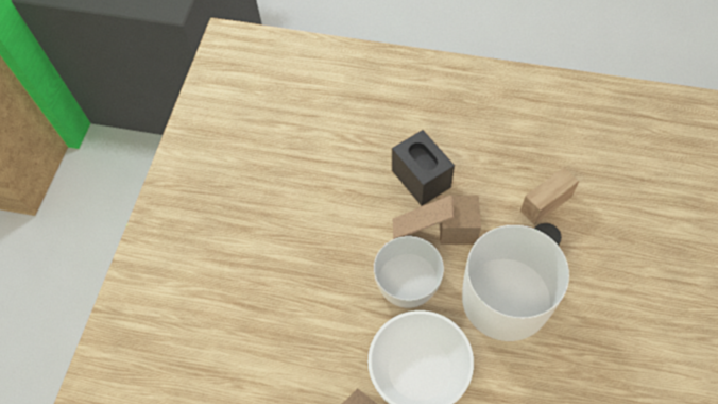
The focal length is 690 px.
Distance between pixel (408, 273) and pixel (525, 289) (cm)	19.8
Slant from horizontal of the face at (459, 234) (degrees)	90
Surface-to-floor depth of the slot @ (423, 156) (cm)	1.8
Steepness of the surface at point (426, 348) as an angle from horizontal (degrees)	0
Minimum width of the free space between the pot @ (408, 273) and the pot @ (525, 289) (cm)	3.5
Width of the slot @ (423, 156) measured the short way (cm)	3.4
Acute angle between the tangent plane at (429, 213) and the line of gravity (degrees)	51
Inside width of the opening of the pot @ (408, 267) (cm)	11.1
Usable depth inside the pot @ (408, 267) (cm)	5.1
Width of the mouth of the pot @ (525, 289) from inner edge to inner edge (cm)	15.2
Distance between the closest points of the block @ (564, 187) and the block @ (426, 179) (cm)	12.9
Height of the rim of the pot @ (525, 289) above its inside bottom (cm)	11.6
